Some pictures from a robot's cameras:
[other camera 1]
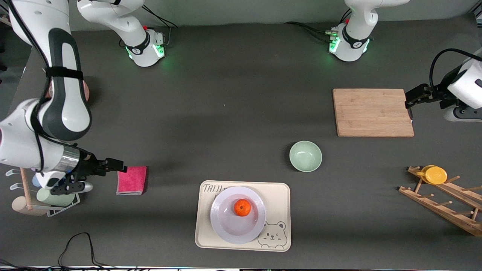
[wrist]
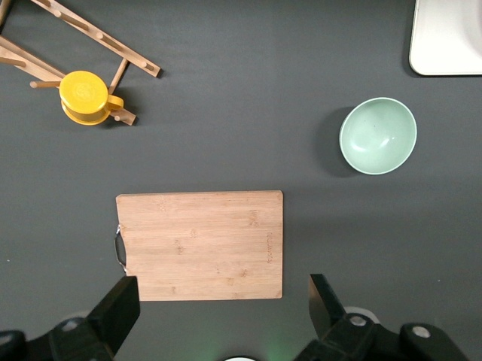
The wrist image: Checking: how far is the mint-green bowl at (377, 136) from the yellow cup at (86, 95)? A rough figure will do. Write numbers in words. Five hundred four millimetres.
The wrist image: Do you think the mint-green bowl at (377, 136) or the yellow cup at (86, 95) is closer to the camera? The yellow cup.
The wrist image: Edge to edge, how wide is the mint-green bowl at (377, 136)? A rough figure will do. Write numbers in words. One hundred thirty-five millimetres.
